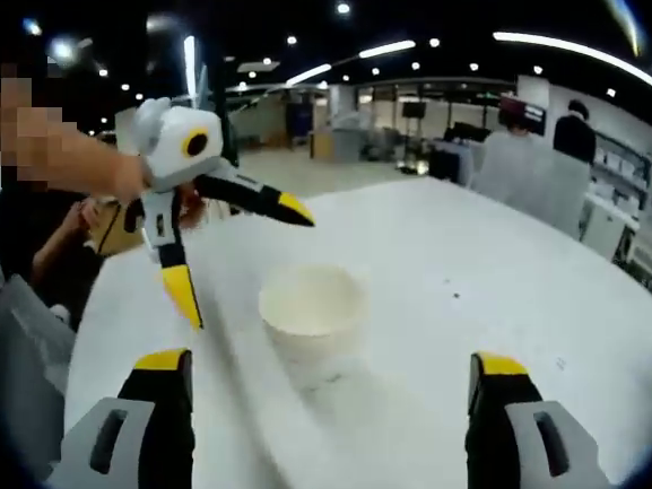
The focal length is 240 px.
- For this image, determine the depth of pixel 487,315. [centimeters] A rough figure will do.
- ~27 centimeters
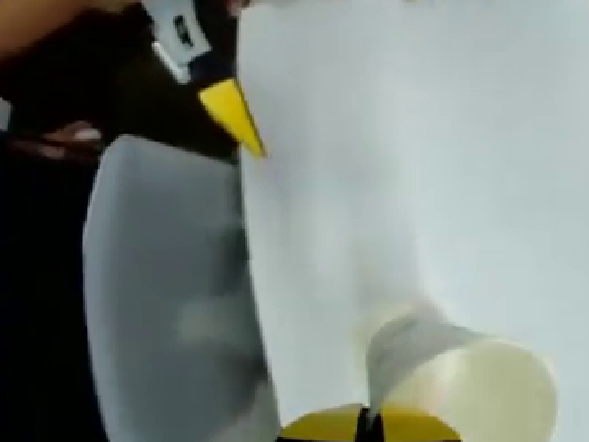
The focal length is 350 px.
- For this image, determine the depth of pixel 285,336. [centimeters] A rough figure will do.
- ~36 centimeters
